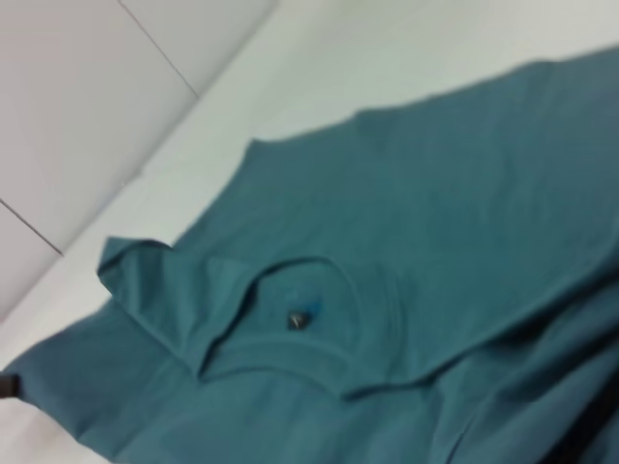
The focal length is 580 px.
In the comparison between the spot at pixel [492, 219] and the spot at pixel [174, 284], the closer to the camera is the spot at pixel [492, 219].
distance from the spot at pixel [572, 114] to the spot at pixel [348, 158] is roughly twenty-two centimetres
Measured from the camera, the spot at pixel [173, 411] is forty-four centimetres away.
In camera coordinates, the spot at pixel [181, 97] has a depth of one hundred twelve centimetres.
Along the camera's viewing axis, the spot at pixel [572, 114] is forty-two centimetres out.
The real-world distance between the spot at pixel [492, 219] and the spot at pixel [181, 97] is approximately eighty-six centimetres.
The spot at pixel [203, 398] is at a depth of forty-three centimetres.
